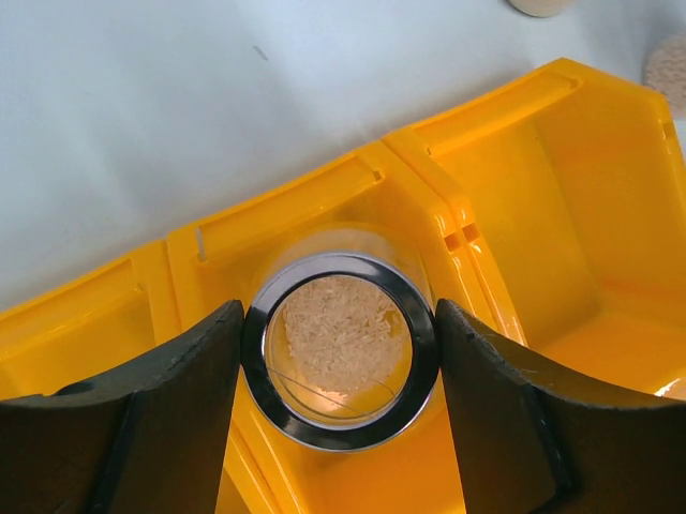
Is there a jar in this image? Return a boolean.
true
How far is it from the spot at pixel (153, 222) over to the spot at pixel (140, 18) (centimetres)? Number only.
10.6
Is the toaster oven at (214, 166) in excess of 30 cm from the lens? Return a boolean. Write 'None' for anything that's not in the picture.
None
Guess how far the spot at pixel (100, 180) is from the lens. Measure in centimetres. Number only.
22.0
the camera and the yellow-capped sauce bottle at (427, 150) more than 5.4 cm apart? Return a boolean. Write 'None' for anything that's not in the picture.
None
